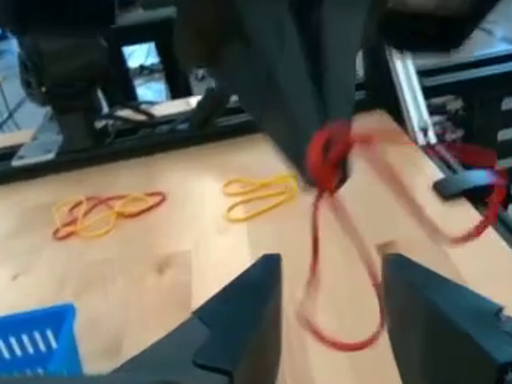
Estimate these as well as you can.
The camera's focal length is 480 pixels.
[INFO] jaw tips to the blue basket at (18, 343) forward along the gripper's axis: 13.0 cm
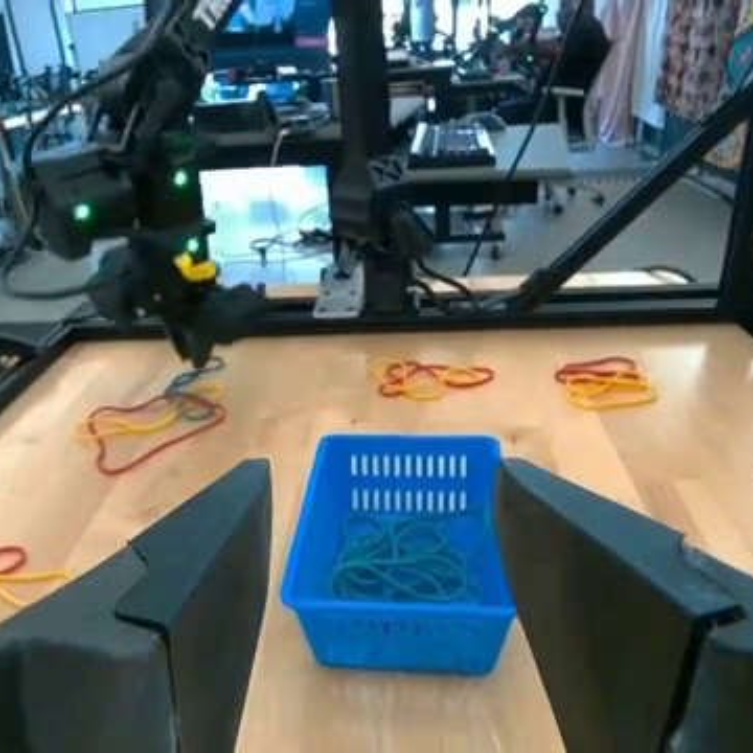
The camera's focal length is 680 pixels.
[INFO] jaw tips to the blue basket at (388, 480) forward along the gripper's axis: 29.8 cm
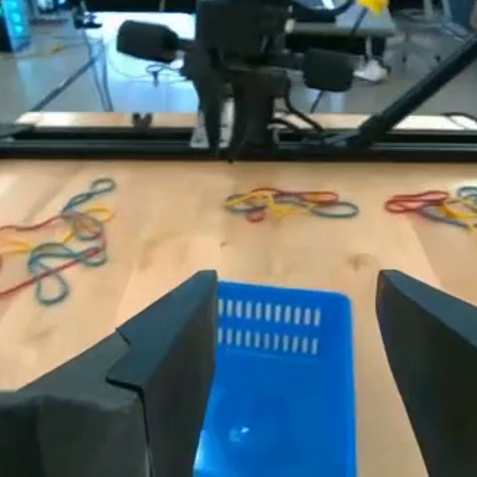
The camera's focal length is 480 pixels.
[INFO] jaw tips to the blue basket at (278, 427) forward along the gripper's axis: 14.5 cm
